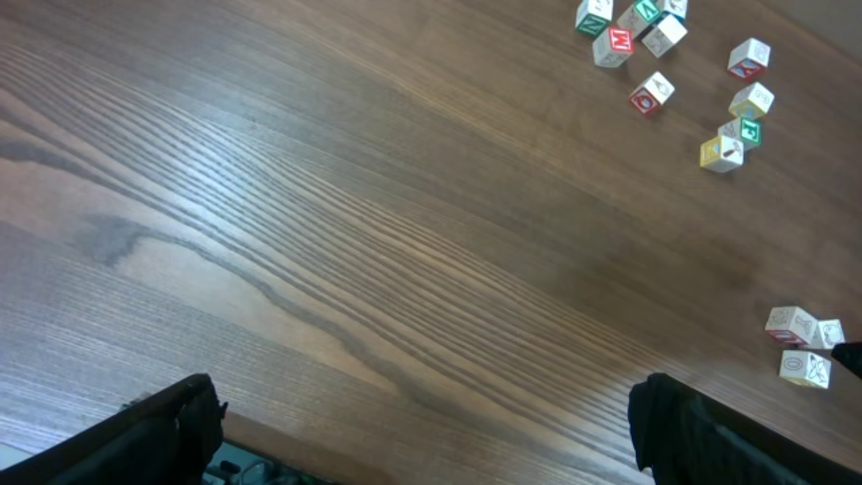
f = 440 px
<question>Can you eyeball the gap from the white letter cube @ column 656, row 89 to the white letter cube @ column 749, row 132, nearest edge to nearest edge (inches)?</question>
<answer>3 inches</answer>
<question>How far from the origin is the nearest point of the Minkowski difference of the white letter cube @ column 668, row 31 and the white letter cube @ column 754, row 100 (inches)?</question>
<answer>4 inches</answer>
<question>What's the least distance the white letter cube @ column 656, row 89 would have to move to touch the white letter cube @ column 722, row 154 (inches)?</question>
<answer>3 inches</answer>
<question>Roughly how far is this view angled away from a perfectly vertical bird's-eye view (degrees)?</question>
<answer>16 degrees</answer>
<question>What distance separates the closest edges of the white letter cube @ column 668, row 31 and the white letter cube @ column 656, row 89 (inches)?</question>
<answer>2 inches</answer>
